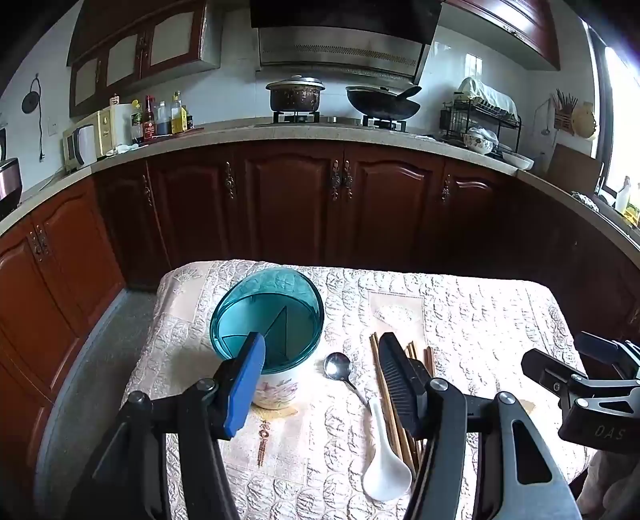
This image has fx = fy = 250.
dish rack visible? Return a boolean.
True
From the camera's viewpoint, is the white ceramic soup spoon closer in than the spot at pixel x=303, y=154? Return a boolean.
True
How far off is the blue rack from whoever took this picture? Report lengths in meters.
No blue rack in this image.
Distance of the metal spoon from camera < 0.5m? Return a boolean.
True
